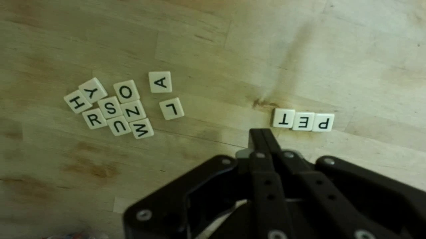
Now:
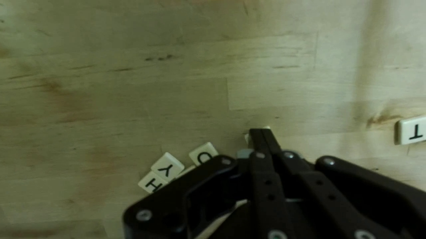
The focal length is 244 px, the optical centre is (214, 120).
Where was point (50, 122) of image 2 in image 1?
[0, 17]
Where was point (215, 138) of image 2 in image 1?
[138, 78]
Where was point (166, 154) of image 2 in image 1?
[94, 78]
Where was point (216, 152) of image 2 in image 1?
[136, 90]
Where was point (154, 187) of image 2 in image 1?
[77, 104]
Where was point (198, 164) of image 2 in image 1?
[120, 97]
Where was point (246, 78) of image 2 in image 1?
[173, 37]
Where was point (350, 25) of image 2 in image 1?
[254, 23]
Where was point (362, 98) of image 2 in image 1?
[253, 82]
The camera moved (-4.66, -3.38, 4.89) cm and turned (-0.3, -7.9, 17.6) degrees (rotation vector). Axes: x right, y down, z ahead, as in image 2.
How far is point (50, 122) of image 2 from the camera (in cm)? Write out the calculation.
Same point in image 1: (0, 17)
Lens distortion: small
With the camera's turn undone = (0, 17) rotated by (0.3, 7.9, -17.6) degrees = (35, 84)
Disparity in y = 84 - 122 = -38 px
Pixels from centre = 84 - 120 = -36 px
Depth = (focal length * move down - pixels from centre * move ahead) / disparity = (244 * (-3.38) - (-36) * 4.89) / (-38) = (-824.72 - (-176.04)) / (-38) = -648.68 / (-38) = 17.1 cm
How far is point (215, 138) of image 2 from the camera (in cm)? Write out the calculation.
Same point in image 1: (138, 78)
Lens distortion: small
With the camera's turn undone = (138, 78) rotated by (0.3, 7.9, -17.6) degrees = (164, 97)
Disparity in x = 164 - 215 = -51 px
Pixels from centre = 164 - 214 = -50 px
Depth = (focal length * move right - pixels from centre * move ahead) / disparity = (244 * (-4.66) - (-50) * 4.89) / (-51) = (-1137.04 - (-244.5)) / (-51) = -892.54 / (-51) = 17.5 cm
